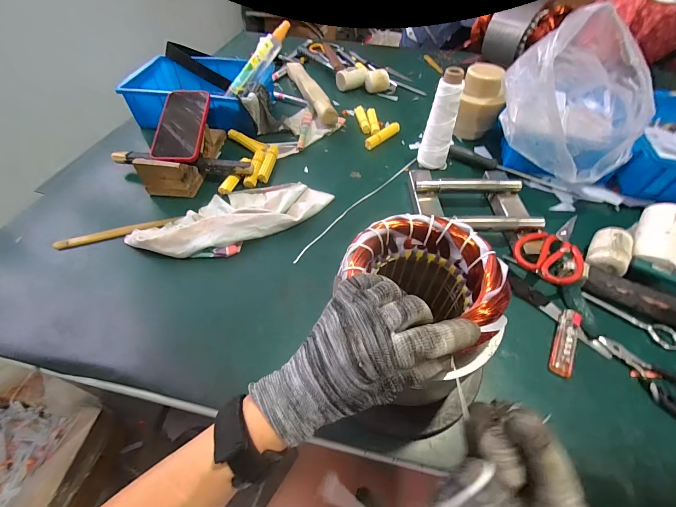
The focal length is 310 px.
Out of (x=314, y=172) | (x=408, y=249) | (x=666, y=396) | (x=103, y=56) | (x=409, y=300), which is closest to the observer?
(x=409, y=300)

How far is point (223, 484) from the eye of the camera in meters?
0.213

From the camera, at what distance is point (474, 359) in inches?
9.88

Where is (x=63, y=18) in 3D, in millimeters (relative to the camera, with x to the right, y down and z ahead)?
(-947, -811, 1078)

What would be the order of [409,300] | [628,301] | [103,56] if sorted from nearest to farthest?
1. [409,300]
2. [628,301]
3. [103,56]

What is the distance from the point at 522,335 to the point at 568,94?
22.65 inches

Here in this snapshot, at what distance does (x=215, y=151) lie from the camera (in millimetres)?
635

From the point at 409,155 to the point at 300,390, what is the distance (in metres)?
0.545

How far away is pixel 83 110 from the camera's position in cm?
130.2

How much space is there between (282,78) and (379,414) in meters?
0.881

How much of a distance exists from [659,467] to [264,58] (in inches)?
35.59

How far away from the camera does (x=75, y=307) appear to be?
40.6cm

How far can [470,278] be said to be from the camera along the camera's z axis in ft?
0.922

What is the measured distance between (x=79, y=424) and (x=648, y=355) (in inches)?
39.69

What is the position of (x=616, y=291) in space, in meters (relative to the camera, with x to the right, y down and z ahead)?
(0.368, 0.050, 0.415)

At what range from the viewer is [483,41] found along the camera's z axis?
2.547ft

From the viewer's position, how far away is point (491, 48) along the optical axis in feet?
2.491

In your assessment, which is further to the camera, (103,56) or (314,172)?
(103,56)

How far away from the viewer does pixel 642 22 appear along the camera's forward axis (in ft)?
2.835

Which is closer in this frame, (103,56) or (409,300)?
(409,300)

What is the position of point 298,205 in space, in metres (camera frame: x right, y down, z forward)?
(-0.067, -0.082, 0.532)

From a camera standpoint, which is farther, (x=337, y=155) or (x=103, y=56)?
(x=103, y=56)

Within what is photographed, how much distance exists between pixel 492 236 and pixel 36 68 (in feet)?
5.067
